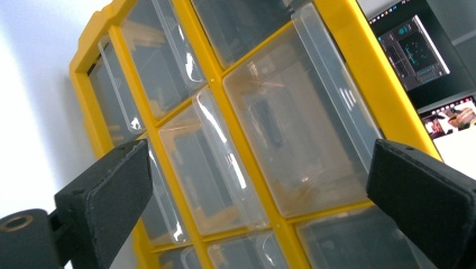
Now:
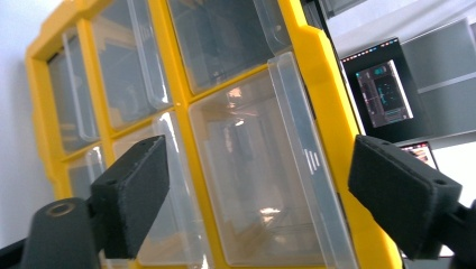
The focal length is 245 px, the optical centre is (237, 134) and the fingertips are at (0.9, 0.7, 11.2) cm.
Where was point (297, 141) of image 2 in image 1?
[330, 82]
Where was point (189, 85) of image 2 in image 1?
[218, 61]
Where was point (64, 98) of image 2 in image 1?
[107, 102]
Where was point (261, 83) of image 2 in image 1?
[283, 49]
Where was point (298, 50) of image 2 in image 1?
[318, 0]
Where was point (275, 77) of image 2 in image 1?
[301, 31]
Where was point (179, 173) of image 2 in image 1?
[222, 144]
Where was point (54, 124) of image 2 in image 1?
[103, 127]
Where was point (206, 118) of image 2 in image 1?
[239, 89]
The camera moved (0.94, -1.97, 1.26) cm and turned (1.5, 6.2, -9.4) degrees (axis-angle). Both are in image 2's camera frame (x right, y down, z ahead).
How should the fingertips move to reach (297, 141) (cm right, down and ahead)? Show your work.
In image 1: (330, 82)
Lens distortion: small
With the camera's turn undone = (330, 82) rotated by (-1.5, -6.2, 9.4) degrees = (307, 103)
Parallax in y = 103 − 141 = -38 px
Pixels from centre = 103 − 134 = -31 px
Depth = (focal length × move down − pixels from centre × move ahead) / parallax = (245 × (-1.97) − (-31) × 1.26) / (-38) = (-482.65 − (-39.06)) / (-38) = -443.59 / (-38) = 11.7 cm
Right of the camera = (x − centre x) × depth / focal length = (297 − 237) × 11.7 / 245 = 2.9 cm
Down from the camera = (y − centre y) × depth / focal length = (141 − 134) × 11.7 / 245 = 0.3 cm
From the fingertips = (right, down, depth) − fingertips = (2.9, 0.3, 11.7) − (0.9, 0.7, 11.2) = (2.0, -0.4, 0.5) cm
Between the fingers? maybe
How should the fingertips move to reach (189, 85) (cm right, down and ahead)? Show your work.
In image 1: (218, 61)
Lens distortion: small
With the camera's turn undone = (218, 61) rotated by (-1.5, -6.2, 9.4) degrees = (203, 63)
Parallax in y = 63 − 85 = -22 px
Pixels from centre = 63 − 134 = -71 px
Depth = (focal length × move down − pixels from centre × move ahead) / parallax = (245 × (-1.97) − (-71) × 1.26) / (-22) = (-482.65 − (-89.46)) / (-22) = -393.19 / (-22) = 17.9 cm
Right of the camera = (x − centre x) × depth / focal length = (189 − 237) × 17.9 / 245 = -3.5 cm
Down from the camera = (y − centre y) × depth / focal length = (85 − 134) × 17.9 / 245 = -3.6 cm
From the fingertips = (right, down, depth) − fingertips = (-3.5, -3.6, 17.9) − (0.9, 0.7, 11.2) = (-4.4, -4.3, 6.7) cm
Between the fingers? no
